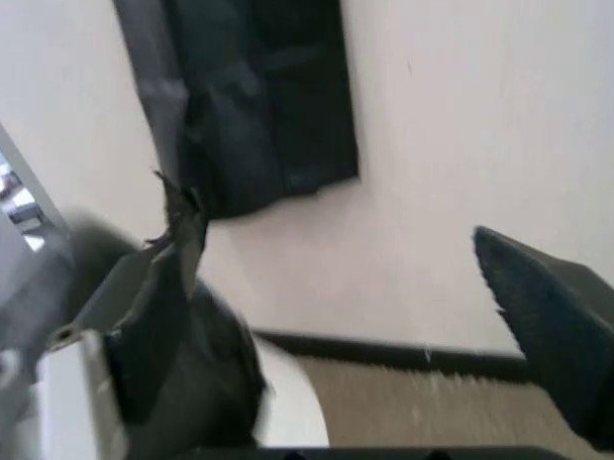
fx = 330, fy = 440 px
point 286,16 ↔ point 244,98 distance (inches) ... 3.3
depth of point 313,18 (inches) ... 13.8
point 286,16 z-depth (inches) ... 13.8
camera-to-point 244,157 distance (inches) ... 16.0
